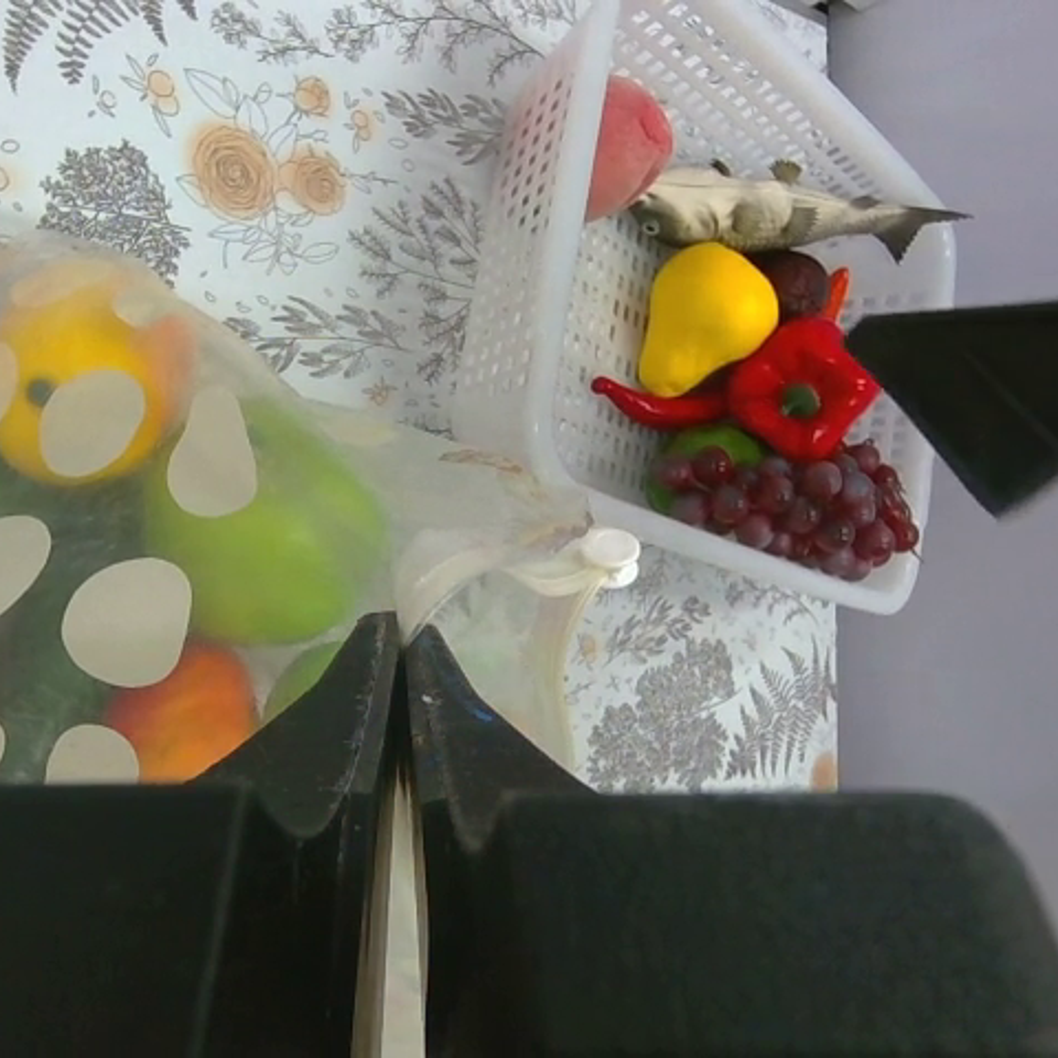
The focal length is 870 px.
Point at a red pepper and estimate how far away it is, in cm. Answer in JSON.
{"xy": [801, 391], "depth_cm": 47.5}
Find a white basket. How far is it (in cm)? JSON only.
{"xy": [565, 287], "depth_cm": 34.5}
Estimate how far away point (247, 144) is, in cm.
37.4
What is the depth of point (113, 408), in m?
0.24
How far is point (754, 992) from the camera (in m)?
0.03
